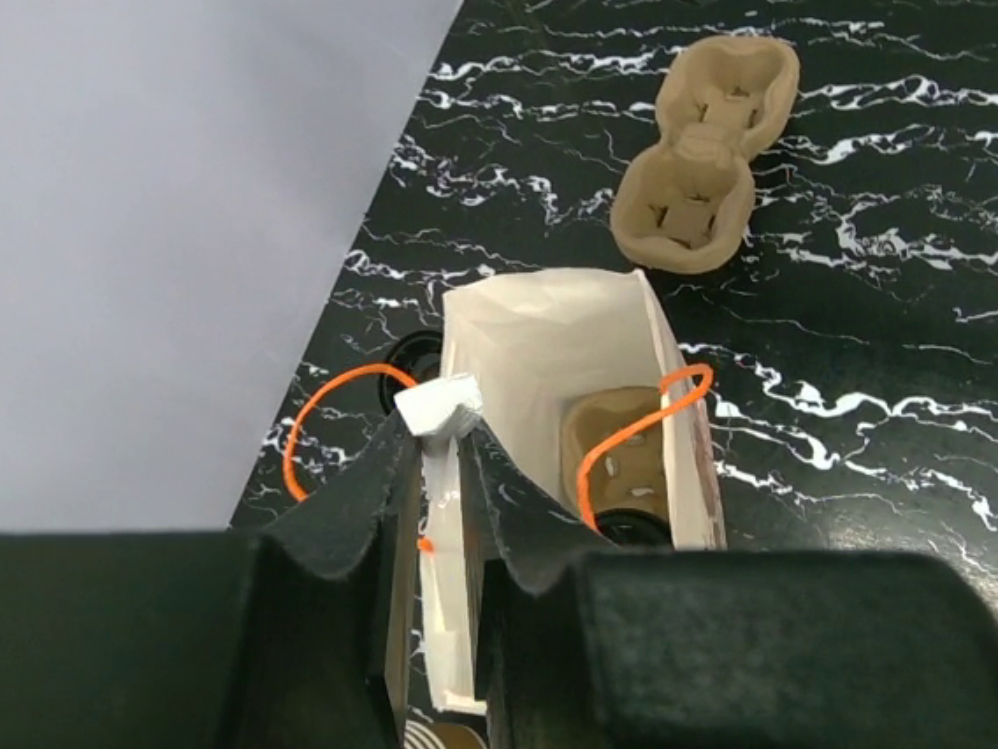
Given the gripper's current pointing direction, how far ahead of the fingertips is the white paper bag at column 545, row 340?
21 cm
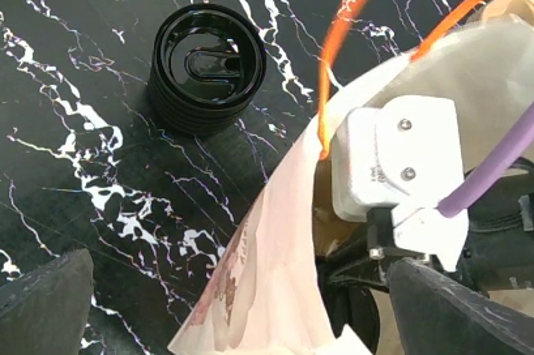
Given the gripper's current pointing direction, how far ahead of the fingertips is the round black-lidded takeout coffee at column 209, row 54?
28 cm
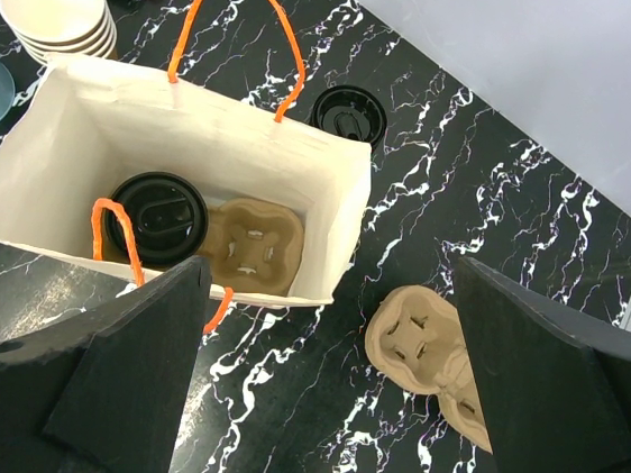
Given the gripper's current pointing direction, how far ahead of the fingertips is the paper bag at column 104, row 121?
19 cm
